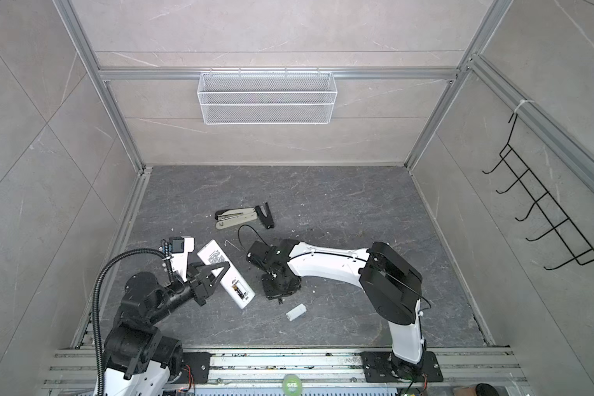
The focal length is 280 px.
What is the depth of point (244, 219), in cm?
104.0
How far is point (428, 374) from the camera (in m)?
0.737
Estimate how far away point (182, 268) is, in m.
0.593
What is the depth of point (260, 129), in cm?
112.3
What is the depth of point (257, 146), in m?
1.187
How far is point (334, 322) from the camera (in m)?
0.830
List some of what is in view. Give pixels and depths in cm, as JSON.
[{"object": "white remote battery cover", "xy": [297, 311], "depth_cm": 84.7}, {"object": "black wire hook rack", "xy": [580, 251], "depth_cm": 60.0}, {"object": "white wire mesh basket", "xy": [222, 102], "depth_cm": 89.8}, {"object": "white cable tie", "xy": [522, 101], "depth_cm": 70.9}, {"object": "grey black stapler", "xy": [226, 217], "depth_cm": 103.6}]
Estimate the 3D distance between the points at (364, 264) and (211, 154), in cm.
87.0
